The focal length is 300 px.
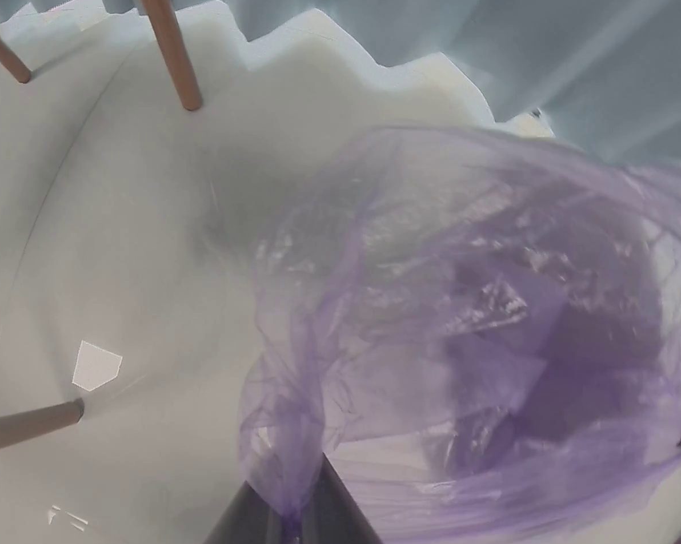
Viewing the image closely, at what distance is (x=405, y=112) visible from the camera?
414 millimetres

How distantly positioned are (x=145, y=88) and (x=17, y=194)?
0.772 feet

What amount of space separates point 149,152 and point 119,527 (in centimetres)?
47.9

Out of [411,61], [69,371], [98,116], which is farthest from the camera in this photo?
[411,61]

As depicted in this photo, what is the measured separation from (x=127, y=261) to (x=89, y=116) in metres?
0.234

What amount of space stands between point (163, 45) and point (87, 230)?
22.8 centimetres

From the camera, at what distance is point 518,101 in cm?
38.1

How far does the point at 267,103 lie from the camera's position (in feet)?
1.192

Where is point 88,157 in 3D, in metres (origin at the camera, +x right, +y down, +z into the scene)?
(-0.318, -0.160, 0.287)

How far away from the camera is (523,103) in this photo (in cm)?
38.2

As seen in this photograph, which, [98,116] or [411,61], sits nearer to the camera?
[98,116]

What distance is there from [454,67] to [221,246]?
0.487 meters

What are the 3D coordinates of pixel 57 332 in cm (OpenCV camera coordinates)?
(-32.6, 6.6, 24.3)

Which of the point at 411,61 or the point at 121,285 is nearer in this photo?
the point at 121,285

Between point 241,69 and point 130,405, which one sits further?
point 241,69

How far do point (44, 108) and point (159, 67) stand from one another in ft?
0.627

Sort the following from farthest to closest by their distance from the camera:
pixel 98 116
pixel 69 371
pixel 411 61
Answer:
pixel 411 61, pixel 98 116, pixel 69 371

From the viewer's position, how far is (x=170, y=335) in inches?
11.14

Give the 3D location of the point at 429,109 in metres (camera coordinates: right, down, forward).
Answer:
(0.141, -0.246, 0.426)

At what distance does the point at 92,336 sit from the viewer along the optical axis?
0.841ft

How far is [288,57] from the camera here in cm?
38.7

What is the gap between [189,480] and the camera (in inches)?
10.08

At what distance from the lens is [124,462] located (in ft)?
0.781
